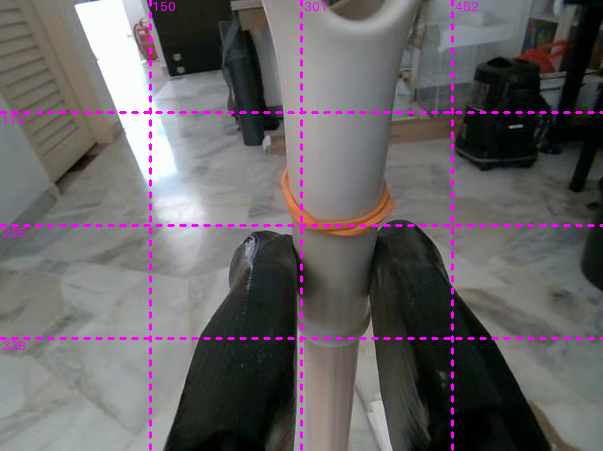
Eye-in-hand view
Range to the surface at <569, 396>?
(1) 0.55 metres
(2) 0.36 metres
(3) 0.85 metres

3

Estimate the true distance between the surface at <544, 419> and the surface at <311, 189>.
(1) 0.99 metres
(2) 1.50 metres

1

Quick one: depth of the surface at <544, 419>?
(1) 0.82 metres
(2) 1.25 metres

1

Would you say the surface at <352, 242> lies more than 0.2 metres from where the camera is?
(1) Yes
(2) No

2

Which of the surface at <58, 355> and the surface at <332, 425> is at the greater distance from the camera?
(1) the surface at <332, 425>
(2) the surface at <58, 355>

2

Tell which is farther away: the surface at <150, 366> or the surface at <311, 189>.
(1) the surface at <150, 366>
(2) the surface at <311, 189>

1

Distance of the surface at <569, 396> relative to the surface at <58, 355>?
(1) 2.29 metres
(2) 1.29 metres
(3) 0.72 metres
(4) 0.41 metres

2

